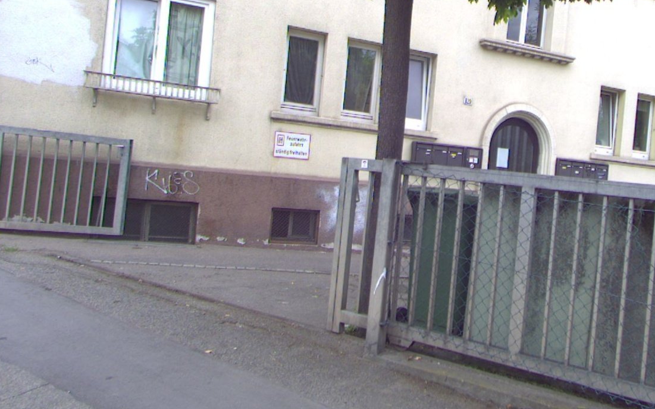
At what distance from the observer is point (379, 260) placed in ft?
26.9

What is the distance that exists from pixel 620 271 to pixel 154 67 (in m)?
6.27

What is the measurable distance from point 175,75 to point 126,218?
1.83m

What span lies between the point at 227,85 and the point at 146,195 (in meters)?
1.66

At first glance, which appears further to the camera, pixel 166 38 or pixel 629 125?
pixel 629 125

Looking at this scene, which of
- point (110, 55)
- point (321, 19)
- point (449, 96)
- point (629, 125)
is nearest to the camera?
point (110, 55)

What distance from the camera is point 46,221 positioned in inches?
291

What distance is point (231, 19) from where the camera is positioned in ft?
25.6

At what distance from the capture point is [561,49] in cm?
910

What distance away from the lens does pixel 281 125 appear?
26.6 ft

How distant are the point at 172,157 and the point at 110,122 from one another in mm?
794

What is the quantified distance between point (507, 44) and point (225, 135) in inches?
175

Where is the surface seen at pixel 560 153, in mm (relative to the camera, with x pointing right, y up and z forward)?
(3890, 817, 9338)

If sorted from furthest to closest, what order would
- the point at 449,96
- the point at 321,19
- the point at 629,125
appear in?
1. the point at 629,125
2. the point at 449,96
3. the point at 321,19

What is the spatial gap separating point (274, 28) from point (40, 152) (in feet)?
10.2

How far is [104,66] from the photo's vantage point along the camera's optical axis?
24.6 ft

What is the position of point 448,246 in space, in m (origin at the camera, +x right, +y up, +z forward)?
(0.81, -0.27, 3.90)

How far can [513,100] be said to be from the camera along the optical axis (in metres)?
9.02

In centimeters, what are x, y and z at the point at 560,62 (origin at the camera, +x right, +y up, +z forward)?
(383, 225, 914)

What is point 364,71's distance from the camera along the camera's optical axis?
883cm

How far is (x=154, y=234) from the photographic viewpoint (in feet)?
25.8

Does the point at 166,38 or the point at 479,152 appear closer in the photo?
the point at 166,38

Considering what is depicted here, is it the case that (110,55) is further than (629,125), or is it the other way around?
(629,125)
